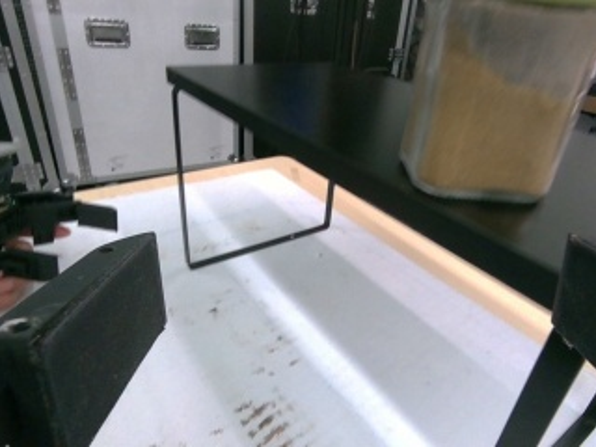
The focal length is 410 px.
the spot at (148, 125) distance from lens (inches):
75.6
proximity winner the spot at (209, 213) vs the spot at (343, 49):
spot at (209, 213)
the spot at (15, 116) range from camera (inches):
64.8
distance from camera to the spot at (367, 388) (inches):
13.3
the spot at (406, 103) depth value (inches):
12.5
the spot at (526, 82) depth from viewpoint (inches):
5.5
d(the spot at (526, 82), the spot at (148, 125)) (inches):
78.2
